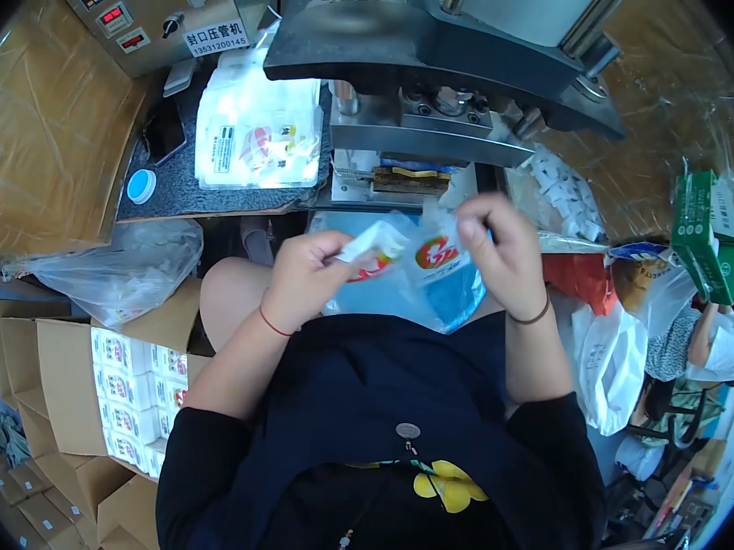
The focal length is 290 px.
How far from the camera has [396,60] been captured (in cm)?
11.6

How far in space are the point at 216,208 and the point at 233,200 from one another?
29mm

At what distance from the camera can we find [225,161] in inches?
14.42

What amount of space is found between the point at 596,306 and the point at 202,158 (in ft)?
3.001

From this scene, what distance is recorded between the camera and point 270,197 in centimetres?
38.0

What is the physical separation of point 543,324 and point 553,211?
0.243 metres

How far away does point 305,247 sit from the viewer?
0.923 ft

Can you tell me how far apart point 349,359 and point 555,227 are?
1.259 ft

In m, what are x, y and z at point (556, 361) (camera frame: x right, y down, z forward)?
(0.233, 0.105, 0.279)

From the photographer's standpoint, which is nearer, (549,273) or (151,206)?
(151,206)

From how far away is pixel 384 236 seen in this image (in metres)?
0.281

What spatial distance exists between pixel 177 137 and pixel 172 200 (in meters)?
0.159

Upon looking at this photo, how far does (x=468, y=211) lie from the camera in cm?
22.5

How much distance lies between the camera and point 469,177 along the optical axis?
406 mm

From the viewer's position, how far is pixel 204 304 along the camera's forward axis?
461 mm

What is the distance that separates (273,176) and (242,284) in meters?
0.192

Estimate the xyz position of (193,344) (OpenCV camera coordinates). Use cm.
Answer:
(-46.7, 18.8, 64.8)

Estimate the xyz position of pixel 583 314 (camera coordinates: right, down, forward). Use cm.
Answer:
(70.4, 12.6, 71.7)

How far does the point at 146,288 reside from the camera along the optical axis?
55.0cm
